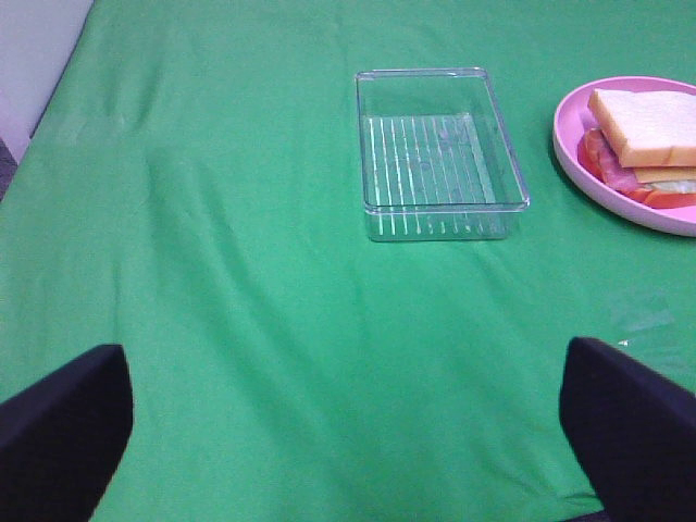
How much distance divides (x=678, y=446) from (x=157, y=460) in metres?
0.33

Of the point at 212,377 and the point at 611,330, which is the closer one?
the point at 212,377

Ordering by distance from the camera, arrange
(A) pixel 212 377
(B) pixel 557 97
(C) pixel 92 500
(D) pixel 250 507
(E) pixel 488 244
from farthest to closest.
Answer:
1. (B) pixel 557 97
2. (E) pixel 488 244
3. (A) pixel 212 377
4. (D) pixel 250 507
5. (C) pixel 92 500

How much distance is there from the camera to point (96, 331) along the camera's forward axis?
406 millimetres

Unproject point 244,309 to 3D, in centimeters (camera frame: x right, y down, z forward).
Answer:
(-7.9, 5.6, 41.8)

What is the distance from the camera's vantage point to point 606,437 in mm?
104

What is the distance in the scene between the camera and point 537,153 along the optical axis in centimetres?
53.8

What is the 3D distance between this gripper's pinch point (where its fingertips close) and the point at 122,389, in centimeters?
4.8

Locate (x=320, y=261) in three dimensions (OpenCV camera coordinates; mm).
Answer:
(-22, 20, 450)

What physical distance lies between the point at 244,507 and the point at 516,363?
0.21 metres

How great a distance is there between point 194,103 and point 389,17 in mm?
289

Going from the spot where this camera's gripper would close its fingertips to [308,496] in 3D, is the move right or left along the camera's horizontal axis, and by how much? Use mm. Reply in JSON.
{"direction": "left", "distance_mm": 23}

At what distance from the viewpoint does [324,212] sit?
19.08 inches

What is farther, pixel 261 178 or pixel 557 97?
pixel 557 97

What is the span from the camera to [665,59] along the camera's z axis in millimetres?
646

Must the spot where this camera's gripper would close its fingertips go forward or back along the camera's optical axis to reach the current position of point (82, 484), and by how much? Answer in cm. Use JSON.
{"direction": "back", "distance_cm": 2.1}

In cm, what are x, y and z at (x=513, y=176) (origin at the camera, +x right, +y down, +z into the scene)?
(14.1, -5.1, 45.3)

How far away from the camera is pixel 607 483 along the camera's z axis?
0.10m

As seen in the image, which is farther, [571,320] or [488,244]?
[488,244]

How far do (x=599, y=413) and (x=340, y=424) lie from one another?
0.28 meters

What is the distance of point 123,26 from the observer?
2.245ft

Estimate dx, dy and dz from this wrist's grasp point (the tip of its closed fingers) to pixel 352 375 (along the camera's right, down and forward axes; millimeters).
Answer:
(5, 67, 263)

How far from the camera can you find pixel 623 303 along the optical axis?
0.43 m

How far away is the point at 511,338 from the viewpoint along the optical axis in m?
0.41

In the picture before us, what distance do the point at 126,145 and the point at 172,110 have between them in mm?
67

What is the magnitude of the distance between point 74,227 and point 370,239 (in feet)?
0.84

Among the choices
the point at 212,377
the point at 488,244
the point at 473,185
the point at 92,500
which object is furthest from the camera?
the point at 473,185
